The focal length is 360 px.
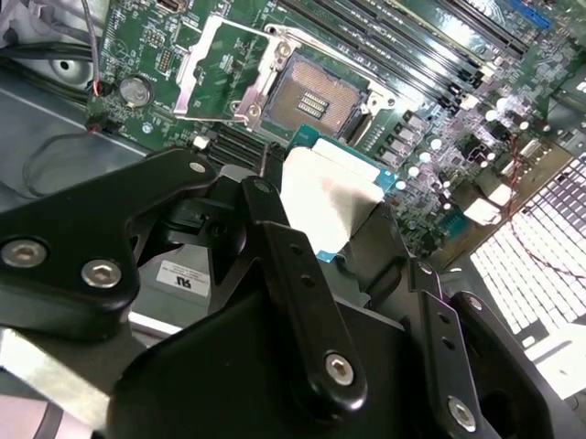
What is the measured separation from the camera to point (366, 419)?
6.5 cm

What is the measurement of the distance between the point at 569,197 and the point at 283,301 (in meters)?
0.241

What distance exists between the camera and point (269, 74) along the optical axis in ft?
0.785

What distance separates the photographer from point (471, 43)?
22.9cm

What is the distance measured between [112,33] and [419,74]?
0.204 meters

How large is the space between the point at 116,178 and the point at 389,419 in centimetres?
7.8

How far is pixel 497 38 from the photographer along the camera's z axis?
0.227m

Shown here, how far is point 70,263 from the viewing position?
62 millimetres

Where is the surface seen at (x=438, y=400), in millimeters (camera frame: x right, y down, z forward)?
(28, 35, 68)

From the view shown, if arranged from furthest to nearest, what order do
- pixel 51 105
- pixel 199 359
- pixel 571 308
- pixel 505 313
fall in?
pixel 51 105 > pixel 505 313 > pixel 571 308 > pixel 199 359

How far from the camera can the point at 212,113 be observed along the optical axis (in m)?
0.262

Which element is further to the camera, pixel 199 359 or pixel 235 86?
pixel 235 86

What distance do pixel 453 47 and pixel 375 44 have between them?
0.050 m

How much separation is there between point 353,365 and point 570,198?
23.9 centimetres

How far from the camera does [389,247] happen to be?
0.441 feet

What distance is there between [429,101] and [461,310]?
18.5cm

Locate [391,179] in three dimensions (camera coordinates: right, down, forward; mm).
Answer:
(43, -16, 156)

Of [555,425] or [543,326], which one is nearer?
[555,425]

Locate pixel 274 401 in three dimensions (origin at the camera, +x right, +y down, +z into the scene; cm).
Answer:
(-0.3, 3.1, 6.1)

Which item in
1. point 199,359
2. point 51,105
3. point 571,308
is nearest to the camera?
point 199,359

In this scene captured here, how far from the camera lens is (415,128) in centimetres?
26.2

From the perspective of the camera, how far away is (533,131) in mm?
258

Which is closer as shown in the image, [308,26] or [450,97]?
[308,26]
